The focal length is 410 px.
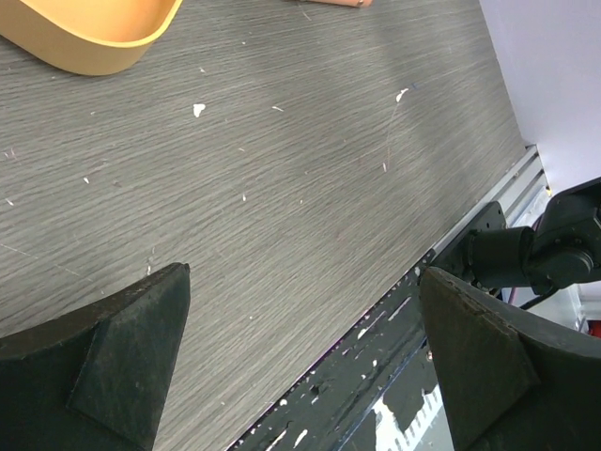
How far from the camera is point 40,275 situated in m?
0.192

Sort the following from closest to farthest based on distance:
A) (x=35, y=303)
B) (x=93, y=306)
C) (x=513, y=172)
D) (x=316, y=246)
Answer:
(x=93, y=306) < (x=35, y=303) < (x=316, y=246) < (x=513, y=172)

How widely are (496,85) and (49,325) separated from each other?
0.627 metres

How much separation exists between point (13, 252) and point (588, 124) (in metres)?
0.695

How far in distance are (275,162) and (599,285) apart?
0.656 m

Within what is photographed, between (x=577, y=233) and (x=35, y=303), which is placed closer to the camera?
(x=35, y=303)

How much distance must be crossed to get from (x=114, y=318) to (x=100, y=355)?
1.1 cm

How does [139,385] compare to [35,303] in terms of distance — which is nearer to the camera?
[139,385]

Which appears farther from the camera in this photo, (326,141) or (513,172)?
(513,172)

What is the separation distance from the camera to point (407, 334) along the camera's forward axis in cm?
36.2

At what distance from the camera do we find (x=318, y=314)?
0.980ft

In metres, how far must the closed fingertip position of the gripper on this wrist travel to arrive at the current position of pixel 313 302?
0.152

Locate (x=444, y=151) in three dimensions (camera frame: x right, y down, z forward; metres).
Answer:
(0.161, -0.082, 0.450)

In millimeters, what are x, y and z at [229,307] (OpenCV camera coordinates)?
(-44, 51, 253)

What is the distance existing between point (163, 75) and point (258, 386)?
201 millimetres

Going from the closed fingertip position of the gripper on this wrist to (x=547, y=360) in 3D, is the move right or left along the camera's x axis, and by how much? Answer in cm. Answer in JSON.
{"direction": "right", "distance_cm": 4.2}

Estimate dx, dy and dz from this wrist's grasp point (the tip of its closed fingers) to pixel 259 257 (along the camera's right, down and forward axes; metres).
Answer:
(-0.028, 0.003, 0.123)

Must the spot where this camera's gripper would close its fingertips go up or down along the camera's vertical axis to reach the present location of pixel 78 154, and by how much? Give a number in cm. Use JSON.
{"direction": "up", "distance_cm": 5.5}

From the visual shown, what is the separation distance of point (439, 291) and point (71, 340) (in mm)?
101

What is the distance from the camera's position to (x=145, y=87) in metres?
0.237

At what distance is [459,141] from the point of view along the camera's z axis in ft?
1.564

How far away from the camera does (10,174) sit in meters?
0.190

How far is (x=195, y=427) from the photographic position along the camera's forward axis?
22.9 centimetres

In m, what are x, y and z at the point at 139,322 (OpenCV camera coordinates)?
(-0.042, 0.025, 0.107)

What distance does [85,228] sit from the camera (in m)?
0.207

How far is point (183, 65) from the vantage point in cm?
25.5

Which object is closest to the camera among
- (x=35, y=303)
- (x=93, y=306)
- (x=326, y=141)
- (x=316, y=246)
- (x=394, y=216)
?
(x=93, y=306)
